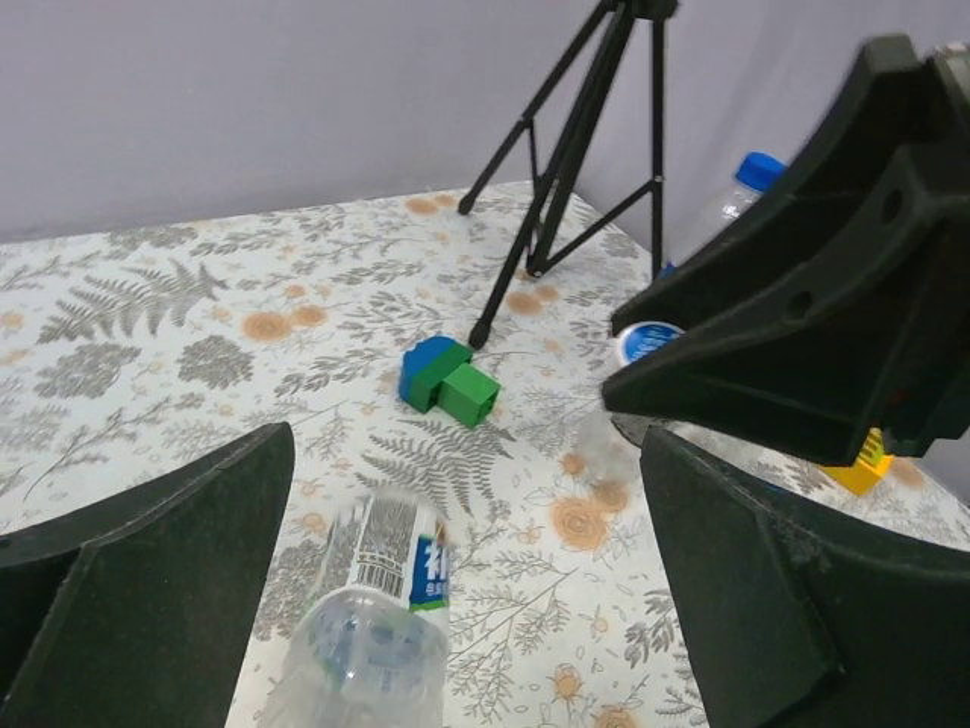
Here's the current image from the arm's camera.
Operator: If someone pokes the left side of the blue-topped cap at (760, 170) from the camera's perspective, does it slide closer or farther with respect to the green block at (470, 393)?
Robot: farther
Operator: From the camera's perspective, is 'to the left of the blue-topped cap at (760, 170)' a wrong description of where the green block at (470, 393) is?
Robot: no
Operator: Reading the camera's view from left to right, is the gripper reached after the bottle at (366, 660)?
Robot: yes
